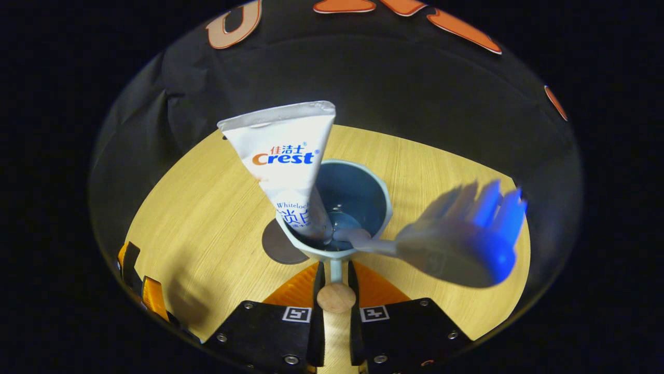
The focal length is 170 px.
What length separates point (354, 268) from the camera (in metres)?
0.118

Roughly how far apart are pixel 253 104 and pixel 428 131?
0.513 m

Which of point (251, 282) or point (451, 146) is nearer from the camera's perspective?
point (251, 282)

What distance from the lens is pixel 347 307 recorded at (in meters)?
0.069

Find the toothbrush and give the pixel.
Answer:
(456, 244)

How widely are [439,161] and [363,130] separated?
232 mm

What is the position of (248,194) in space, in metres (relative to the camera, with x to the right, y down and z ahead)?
(-0.167, 0.007, 0.299)

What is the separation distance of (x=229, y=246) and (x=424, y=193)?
395 millimetres

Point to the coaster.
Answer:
(277, 244)

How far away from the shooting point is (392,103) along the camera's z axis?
1.061 ft

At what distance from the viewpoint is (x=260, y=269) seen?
21.0cm

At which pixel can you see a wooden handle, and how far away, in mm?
(336, 297), 75 mm

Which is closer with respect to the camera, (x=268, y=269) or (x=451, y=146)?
(x=268, y=269)

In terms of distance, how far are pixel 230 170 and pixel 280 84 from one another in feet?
1.002

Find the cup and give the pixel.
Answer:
[353,197]

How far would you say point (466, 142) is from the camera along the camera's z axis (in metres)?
0.311

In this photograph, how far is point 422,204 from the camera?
0.298m

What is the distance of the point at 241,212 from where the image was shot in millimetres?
273

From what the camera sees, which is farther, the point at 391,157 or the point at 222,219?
the point at 391,157

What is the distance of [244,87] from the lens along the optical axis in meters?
0.345

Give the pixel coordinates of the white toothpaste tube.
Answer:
[284,156]

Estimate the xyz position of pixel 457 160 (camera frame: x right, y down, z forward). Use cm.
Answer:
(35.1, -9.9, 36.3)
